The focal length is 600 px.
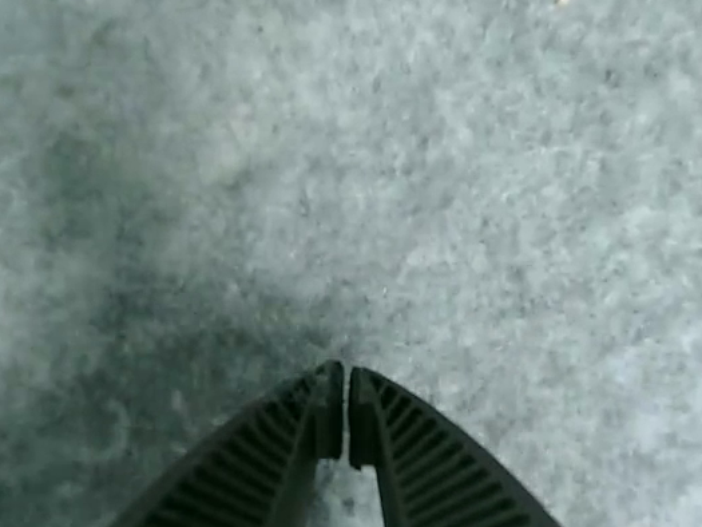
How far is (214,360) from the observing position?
0.14 metres

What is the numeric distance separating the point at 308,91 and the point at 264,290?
4.8 centimetres

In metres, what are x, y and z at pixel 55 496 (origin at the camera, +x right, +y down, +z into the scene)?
(-0.064, 0.051, 0.135)

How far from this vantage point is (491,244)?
0.428 feet

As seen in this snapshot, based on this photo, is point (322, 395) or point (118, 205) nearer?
point (322, 395)

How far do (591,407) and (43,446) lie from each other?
4.68 inches

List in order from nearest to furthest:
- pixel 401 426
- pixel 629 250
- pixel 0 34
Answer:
1. pixel 401 426
2. pixel 629 250
3. pixel 0 34

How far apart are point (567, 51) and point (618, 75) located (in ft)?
0.04

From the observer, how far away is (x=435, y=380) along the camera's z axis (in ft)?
0.42

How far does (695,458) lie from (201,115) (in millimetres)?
131

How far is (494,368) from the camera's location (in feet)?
0.41

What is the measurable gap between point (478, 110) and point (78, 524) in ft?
0.41

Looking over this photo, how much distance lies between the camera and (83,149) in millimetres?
147

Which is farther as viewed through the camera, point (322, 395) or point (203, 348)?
point (203, 348)

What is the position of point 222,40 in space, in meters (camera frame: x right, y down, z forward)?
(-0.031, -0.053, 0.147)

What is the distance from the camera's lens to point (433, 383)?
5.03 inches

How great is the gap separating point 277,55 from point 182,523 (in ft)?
0.34

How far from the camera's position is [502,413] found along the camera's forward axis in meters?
0.12

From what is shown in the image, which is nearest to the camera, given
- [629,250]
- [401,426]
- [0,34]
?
[401,426]

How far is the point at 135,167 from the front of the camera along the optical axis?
145 mm

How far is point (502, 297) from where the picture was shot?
12.8 cm

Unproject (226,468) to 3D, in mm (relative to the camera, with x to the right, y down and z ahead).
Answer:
(-19, 31, 94)

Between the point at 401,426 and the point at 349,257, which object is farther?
the point at 349,257
